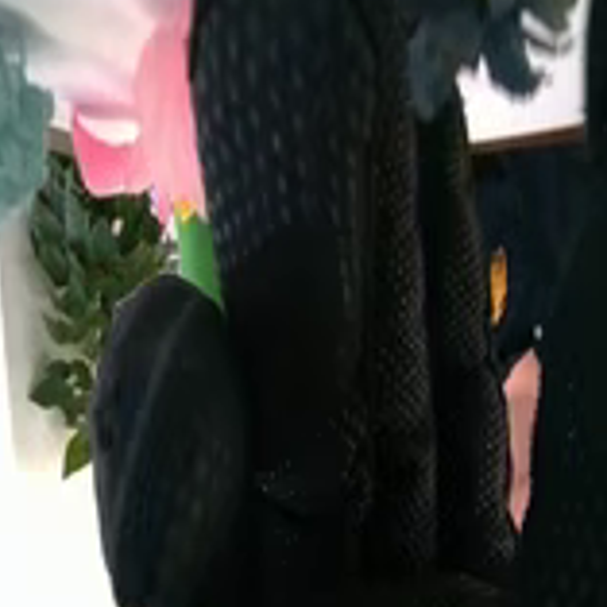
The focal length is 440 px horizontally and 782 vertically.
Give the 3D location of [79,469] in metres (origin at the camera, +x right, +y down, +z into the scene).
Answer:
(-1.416, 0.598, 2.861)

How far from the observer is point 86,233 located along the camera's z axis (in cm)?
273.7

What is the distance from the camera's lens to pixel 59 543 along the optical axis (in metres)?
2.88

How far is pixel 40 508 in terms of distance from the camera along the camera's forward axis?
2.78 meters

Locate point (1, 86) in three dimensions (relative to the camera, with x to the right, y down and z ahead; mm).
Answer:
(-90, -36, 140)

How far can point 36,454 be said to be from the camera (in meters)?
2.77

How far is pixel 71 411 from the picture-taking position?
2.78m

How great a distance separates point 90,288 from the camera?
9.054 feet

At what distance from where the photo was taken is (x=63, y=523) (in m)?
2.90

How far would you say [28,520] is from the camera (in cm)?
272.8

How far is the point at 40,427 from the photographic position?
2789 millimetres

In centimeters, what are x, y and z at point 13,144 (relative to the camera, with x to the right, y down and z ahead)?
(-8.7, -2.7, 14.1)
